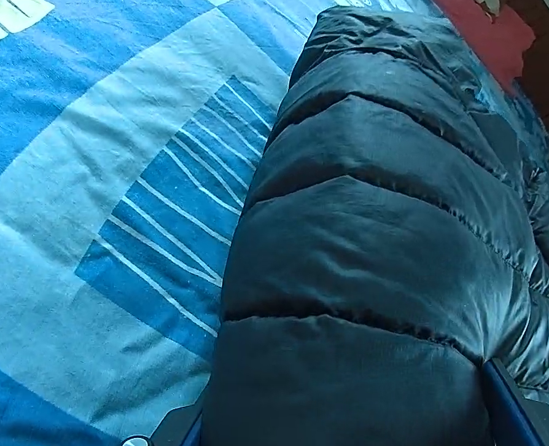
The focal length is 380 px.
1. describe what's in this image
A dark quilted puffer garment lies on a blue patterned fabric with pale stripes, with something red in the top right corner.
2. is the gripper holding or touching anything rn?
Looks like the dark puffy garment, between the fingers
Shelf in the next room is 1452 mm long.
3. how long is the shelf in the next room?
1452 mm
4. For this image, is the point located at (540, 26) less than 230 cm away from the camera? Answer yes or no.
yes
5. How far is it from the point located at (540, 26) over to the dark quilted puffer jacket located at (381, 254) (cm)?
179.3 cm
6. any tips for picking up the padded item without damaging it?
Pinch a thick fold of the padding gently and lift slowly so the fabric doesn't snag or tear.
